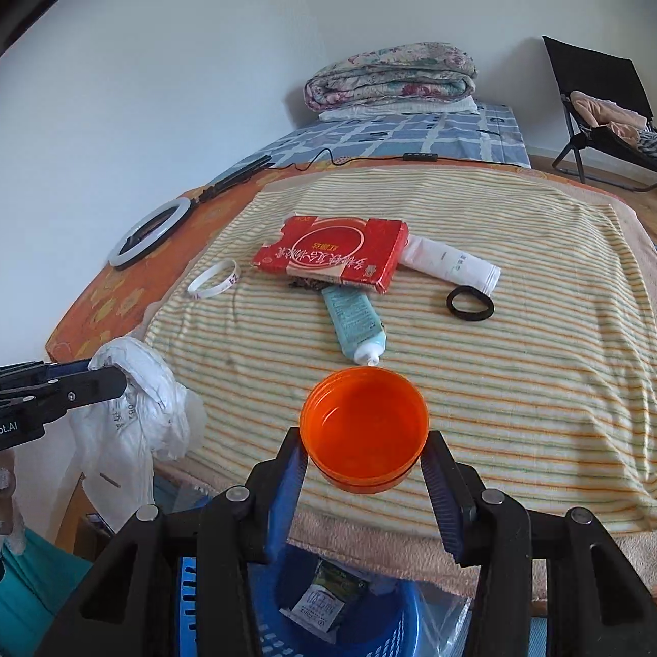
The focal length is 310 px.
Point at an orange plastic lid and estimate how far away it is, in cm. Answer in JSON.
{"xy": [365, 427], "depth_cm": 12.0}
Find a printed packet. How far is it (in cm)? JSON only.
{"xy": [316, 610], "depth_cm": 33.5}
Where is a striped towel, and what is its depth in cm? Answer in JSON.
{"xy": [537, 382], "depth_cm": 20.1}
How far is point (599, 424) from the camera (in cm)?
16.5
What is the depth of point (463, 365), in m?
0.221
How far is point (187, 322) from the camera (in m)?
0.313
